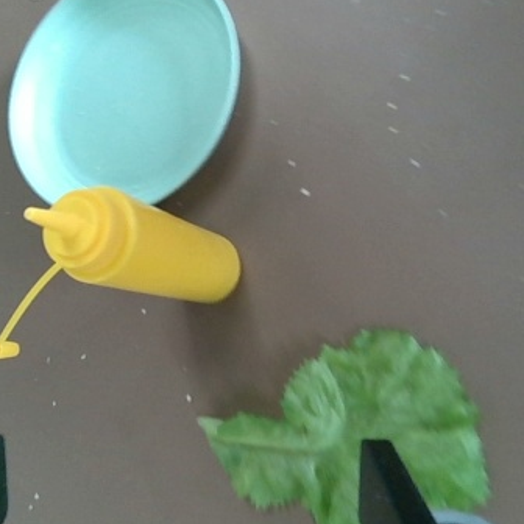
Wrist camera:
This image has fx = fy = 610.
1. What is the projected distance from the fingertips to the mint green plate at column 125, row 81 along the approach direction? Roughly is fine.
About 32 cm
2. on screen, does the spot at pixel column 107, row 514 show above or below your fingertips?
Below
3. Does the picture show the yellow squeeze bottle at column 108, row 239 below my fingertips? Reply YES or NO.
NO
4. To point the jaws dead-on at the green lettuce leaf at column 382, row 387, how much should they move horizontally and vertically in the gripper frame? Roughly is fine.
Right by 10 cm / down by 5 cm
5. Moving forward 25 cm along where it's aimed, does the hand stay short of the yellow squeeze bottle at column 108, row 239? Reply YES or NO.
NO
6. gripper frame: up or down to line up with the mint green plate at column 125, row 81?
Up
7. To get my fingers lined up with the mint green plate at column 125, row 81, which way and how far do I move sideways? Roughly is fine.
Left by 7 cm
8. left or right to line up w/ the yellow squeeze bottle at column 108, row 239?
Left
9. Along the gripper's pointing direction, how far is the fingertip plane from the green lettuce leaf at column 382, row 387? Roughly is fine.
About 18 cm
